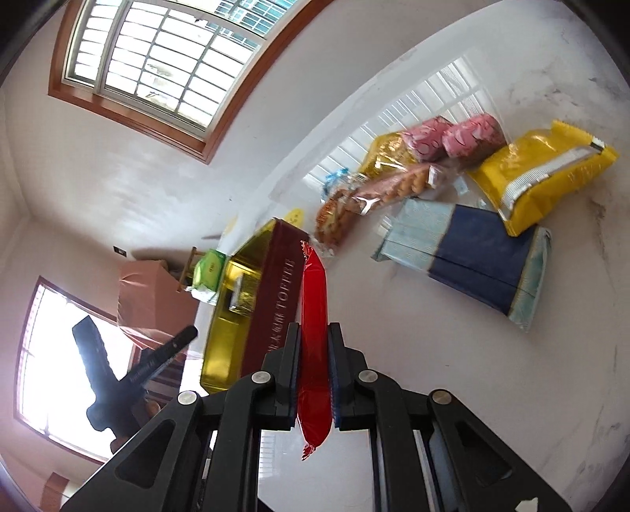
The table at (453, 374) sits 110 millimetres from the camera.
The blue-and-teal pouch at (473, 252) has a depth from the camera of 112 millimetres.
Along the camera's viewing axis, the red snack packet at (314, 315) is 111 millimetres out.
